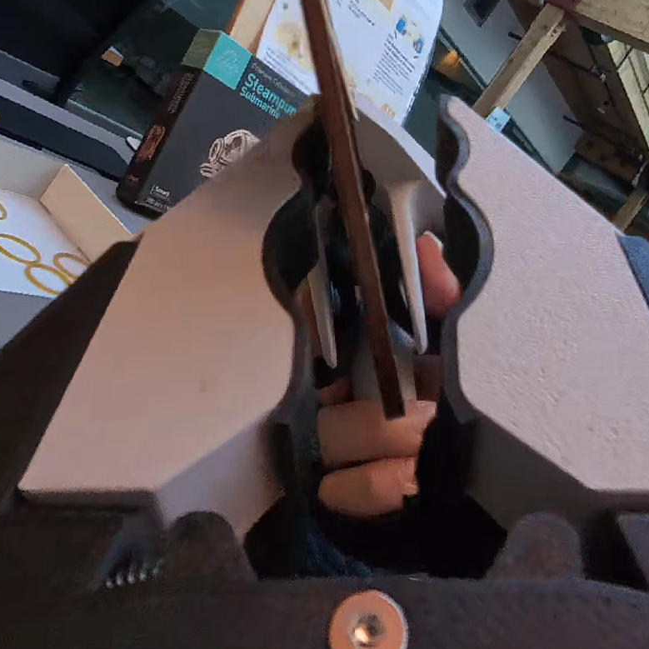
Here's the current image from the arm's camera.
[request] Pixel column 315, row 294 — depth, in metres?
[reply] 0.179 metres
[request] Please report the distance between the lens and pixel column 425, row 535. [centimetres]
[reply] 22.5 centimetres
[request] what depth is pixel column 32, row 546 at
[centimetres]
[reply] 6.9 centimetres
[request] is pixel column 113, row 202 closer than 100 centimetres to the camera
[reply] yes
